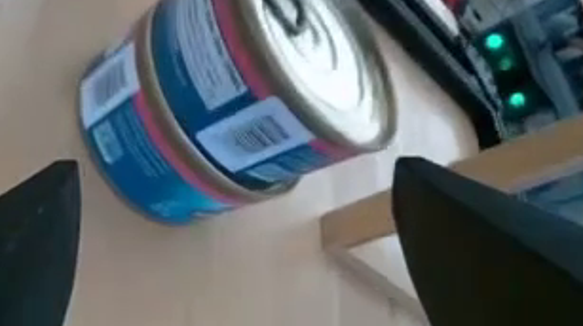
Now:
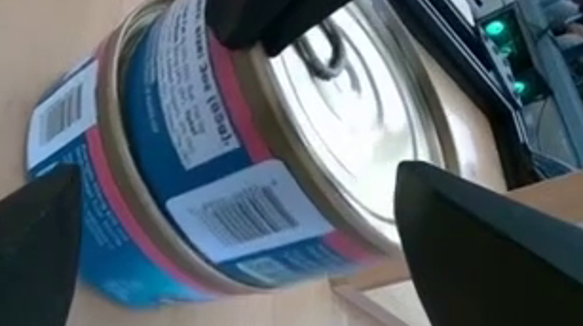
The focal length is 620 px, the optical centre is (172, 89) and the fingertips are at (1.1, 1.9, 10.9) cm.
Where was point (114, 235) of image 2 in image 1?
[159, 166]
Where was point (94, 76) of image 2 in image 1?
[132, 53]
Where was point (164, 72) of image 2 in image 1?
[185, 43]
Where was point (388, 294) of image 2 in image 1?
[371, 249]
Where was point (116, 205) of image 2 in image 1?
[159, 142]
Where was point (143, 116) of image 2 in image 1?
[173, 76]
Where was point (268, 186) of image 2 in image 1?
[269, 114]
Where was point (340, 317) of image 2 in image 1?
[332, 275]
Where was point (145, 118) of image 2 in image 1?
[174, 77]
